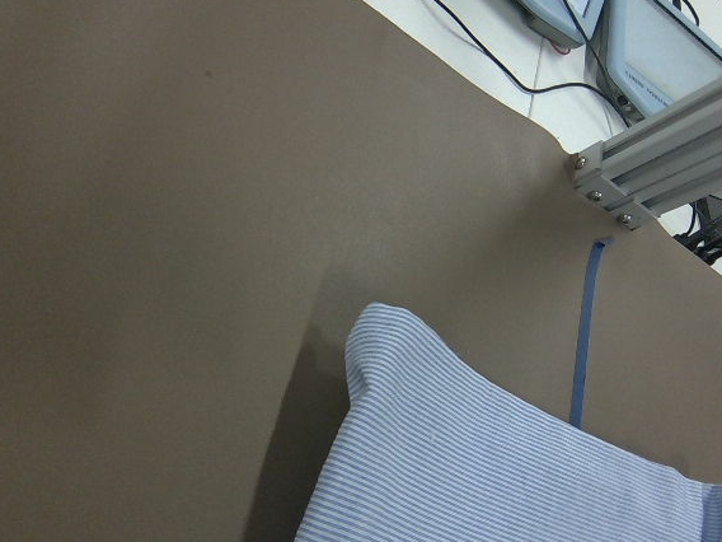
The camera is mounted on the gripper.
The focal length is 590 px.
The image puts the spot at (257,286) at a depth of 27.6 cm.
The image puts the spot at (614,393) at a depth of 38.7 cm.
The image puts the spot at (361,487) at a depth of 25.5 cm.
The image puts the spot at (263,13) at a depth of 33.0 cm.
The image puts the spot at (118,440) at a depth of 22.4 cm.
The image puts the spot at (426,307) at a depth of 32.6 cm.
